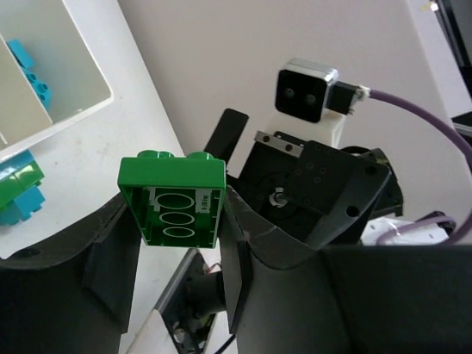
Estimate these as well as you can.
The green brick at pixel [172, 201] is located 1.2 inches from the end effector's fingertips.
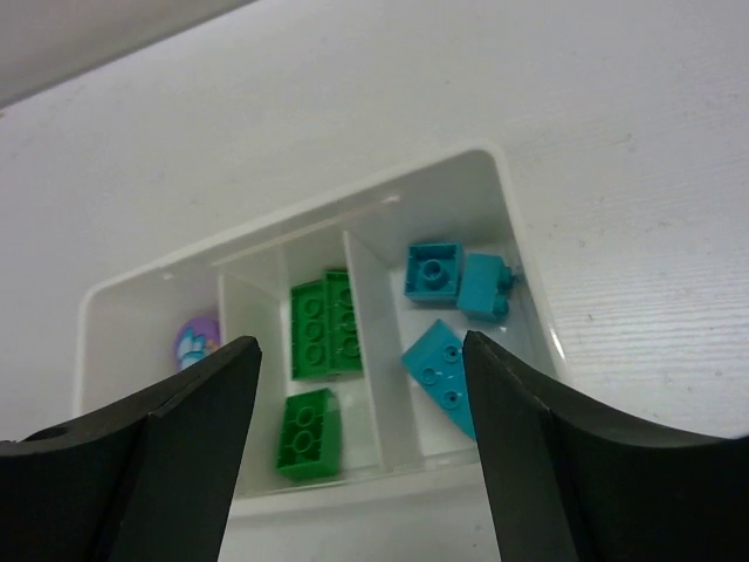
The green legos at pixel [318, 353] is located 6.2 inches from the end effector's fingertips.
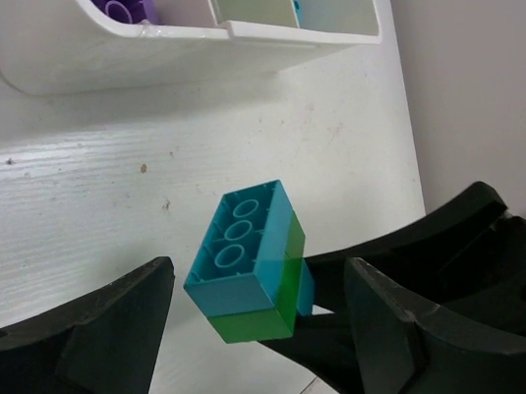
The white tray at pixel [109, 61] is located 3.9 inches from the end effector's fingertips.
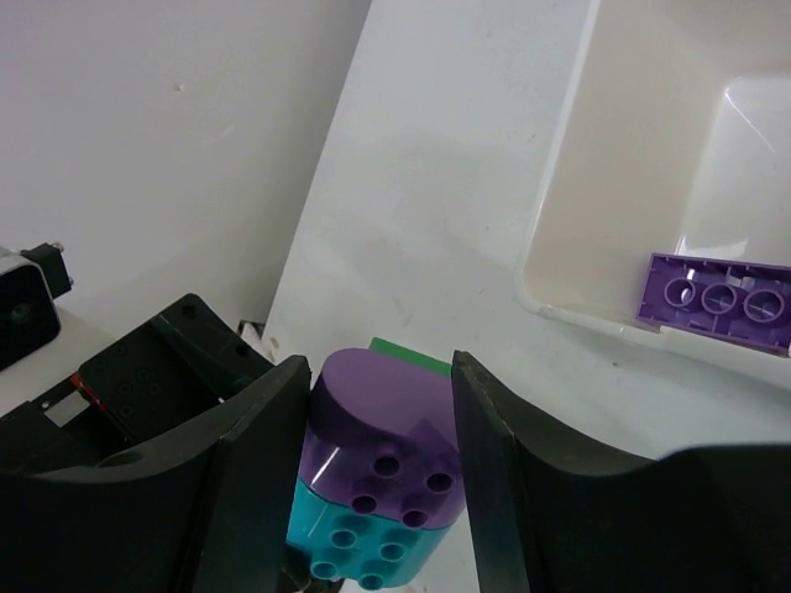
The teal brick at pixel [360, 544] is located 2.2 inches from the end effector's fingertips.
